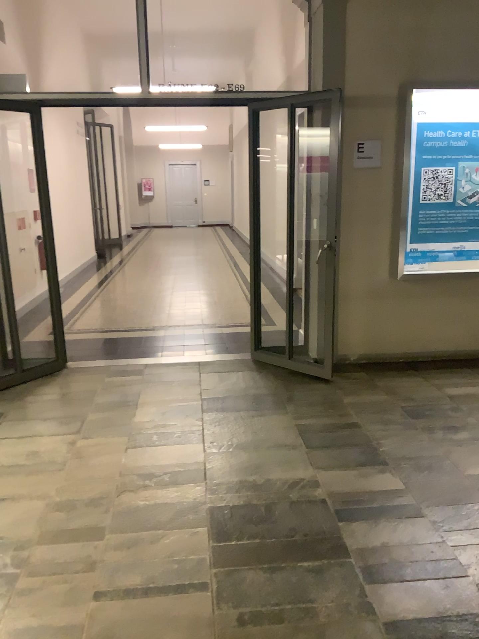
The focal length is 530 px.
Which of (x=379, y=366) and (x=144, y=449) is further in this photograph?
(x=379, y=366)

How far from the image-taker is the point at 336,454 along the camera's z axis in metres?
3.03

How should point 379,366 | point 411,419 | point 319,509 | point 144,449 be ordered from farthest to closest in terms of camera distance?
point 379,366 > point 411,419 > point 144,449 > point 319,509

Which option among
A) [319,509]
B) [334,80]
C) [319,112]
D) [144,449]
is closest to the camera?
[319,509]

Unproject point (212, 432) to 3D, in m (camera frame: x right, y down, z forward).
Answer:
(-0.16, 0.74, 3.31)

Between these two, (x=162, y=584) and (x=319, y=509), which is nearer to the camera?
(x=162, y=584)

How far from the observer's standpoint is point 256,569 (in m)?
2.13

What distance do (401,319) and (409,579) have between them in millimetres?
2732

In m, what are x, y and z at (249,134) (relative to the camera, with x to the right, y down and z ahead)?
(0.09, -1.38, 4.14)

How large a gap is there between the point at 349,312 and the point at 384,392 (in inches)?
31.6

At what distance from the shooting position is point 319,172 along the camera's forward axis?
382 cm

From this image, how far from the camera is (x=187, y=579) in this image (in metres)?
2.08

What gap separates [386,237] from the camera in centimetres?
422

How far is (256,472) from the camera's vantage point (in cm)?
286

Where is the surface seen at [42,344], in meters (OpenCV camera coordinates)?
(-1.62, 0.26, 4.40)

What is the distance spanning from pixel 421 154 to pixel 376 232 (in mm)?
704

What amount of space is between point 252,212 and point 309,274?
749mm

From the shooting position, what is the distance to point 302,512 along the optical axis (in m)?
2.50

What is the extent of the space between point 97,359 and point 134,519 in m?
2.33

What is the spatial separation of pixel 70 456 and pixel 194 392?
1.14 m

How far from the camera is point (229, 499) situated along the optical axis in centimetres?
261

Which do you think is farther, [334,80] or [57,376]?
[57,376]

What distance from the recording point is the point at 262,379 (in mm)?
4172
